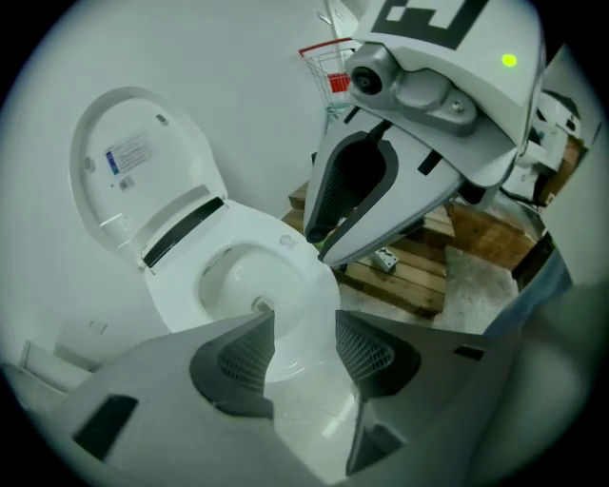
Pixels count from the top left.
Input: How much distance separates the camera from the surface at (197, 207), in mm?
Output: ~379 millimetres
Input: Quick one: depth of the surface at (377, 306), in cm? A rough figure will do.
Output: ~57 centimetres
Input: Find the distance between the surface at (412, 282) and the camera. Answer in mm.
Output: ~522 millimetres
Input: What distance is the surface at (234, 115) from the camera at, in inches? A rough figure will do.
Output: ~19 inches
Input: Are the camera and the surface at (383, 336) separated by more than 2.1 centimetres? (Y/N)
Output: Y
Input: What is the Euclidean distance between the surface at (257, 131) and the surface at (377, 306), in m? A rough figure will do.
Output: ~1.02 metres
